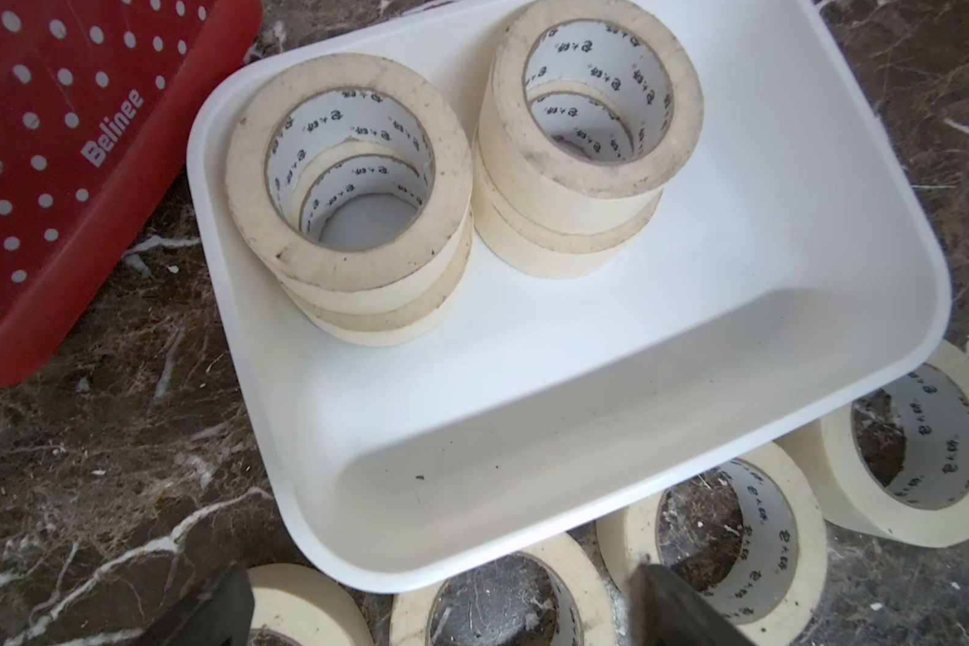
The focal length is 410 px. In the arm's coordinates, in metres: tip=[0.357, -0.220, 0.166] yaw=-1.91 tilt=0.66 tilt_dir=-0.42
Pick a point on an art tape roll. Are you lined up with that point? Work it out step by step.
Art tape roll: at (920, 511)
Where the gripper would land if lowered vertically: (425, 495)
Error right in the picture ≈ 0.276 m
Error up in the picture ≈ -0.010 m
Picture right, in the arm's axes = (cos(yaw), sin(yaw)) = (cos(-1.91), sin(-1.91)) = (-0.333, -0.943)
Picture up, in the arm's axes = (-sin(yaw), cos(yaw)) = (0.943, -0.333)
Move = error right · picture right + error up · picture up = 0.276 · (-0.333, -0.943) + (-0.010) · (0.943, -0.333) = (-0.101, -0.257) m
New position = tip + move = (0.357, -0.220) + (-0.101, -0.257) = (0.256, -0.477) m
Distance to move = √((-0.101)² + (-0.257)²) = 0.276 m
Lined up (within 0.02 m)? 0.276 ≥ 0.02, so no
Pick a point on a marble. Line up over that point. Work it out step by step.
Marble: at (68, 494)
Where the gripper would land if lowered vertically: (425, 495)
Error right in the picture ≈ -0.207 m
Error up in the picture ≈ 0.002 m
Picture right, in the arm's axes = (cos(yaw), sin(yaw)) = (cos(-1.91), sin(-1.91)) = (-0.333, -0.943)
Picture up, in the arm's axes = (-sin(yaw), cos(yaw)) = (0.943, -0.333)
Move = error right · picture right + error up · picture up = -0.207 · (-0.333, -0.943) + 0.002 · (0.943, -0.333) = (0.071, 0.195) m
New position = tip + move = (0.357, -0.220) + (0.071, 0.195) = (0.428, -0.025) m
Distance to move = √(0.071² + 0.195²) = 0.208 m
Lined up before the move (within 0.02 m)? 0.208 ≥ 0.02, so no
